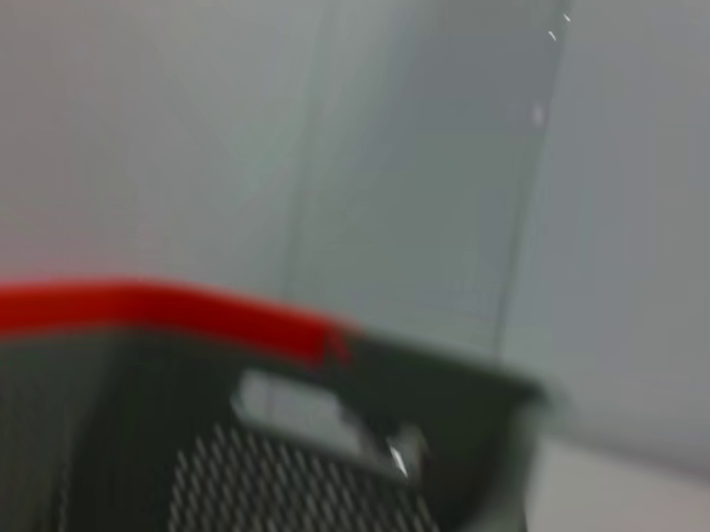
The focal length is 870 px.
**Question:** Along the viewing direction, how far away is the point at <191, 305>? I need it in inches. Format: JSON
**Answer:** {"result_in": 17.9}

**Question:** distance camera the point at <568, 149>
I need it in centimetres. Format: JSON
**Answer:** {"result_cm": 90.7}

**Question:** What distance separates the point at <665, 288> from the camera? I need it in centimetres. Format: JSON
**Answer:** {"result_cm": 88.0}

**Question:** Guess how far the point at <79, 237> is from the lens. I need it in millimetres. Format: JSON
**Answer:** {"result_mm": 458}

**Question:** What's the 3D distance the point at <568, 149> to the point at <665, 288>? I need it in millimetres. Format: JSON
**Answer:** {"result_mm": 170}

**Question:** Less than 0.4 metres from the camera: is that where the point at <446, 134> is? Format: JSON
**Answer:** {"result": false}

